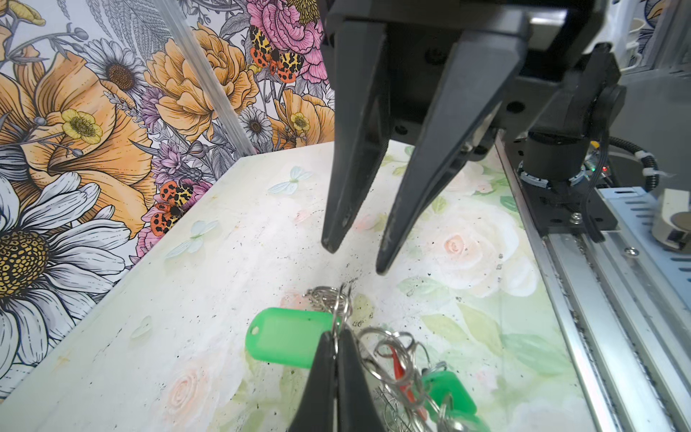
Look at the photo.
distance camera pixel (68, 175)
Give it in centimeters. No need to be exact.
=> 47 centimeters.
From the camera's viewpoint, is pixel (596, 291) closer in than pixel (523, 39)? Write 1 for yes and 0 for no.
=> 0
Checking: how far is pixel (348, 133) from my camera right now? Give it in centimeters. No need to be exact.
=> 9 centimeters.
